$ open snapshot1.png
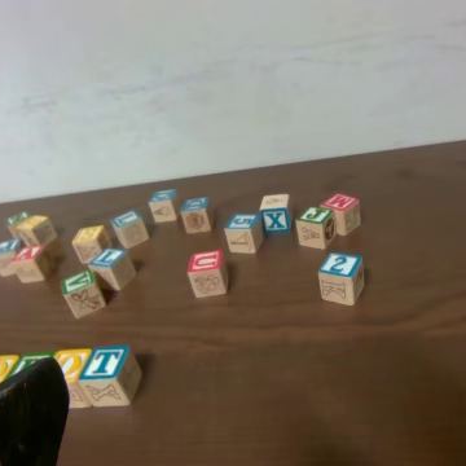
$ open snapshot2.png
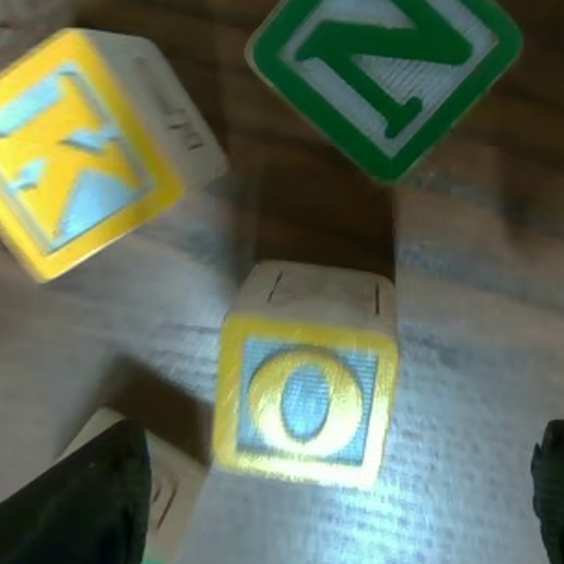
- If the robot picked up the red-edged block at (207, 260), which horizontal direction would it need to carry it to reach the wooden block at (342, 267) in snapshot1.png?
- Right
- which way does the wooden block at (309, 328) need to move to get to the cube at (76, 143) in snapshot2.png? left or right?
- Left
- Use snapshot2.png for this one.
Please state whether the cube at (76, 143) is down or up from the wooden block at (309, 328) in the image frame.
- Up
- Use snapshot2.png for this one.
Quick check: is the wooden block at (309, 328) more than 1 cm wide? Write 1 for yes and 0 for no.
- 1
